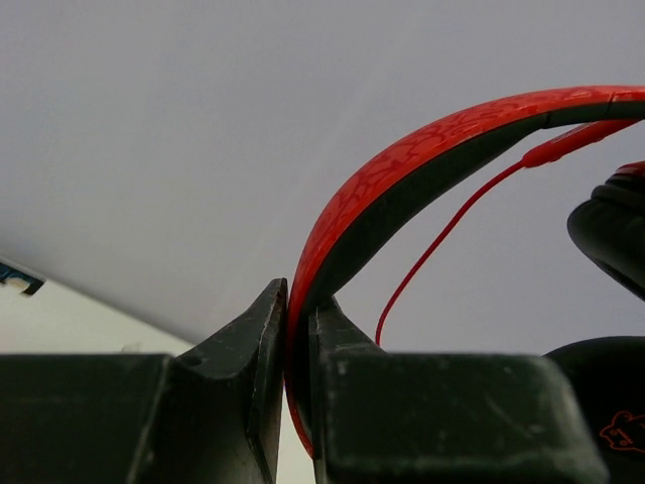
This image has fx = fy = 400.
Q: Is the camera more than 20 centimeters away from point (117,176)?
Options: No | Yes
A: Yes
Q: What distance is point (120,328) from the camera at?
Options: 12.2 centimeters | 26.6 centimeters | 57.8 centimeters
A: 57.8 centimeters
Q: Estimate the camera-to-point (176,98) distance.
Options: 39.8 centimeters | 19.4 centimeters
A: 39.8 centimeters
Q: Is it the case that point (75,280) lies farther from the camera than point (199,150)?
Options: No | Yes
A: Yes
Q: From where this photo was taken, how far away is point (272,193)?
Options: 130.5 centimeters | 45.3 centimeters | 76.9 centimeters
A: 45.3 centimeters
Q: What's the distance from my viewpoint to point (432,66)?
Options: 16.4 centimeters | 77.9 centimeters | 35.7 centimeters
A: 35.7 centimeters
